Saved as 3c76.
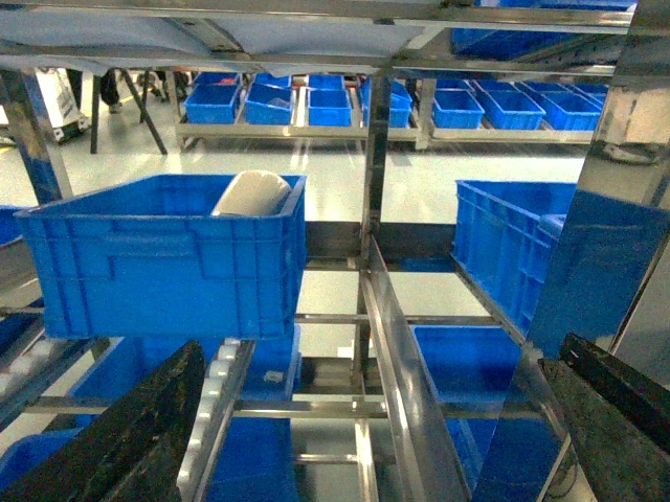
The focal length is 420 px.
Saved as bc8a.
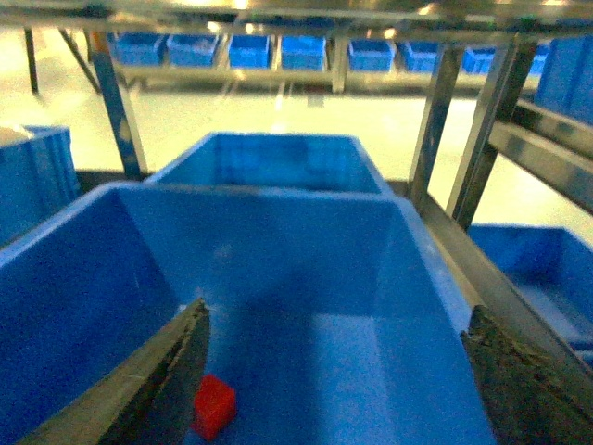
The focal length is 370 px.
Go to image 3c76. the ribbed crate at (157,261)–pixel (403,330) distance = 30.9 cm.
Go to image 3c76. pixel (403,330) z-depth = 52.5 cm.
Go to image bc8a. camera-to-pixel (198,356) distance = 9.1 cm.
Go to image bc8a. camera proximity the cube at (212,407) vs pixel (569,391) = Pixel (569,391).
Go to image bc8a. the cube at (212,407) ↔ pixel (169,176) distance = 35.3 cm.
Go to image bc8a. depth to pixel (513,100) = 70.9 cm.
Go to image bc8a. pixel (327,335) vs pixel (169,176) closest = Pixel (327,335).
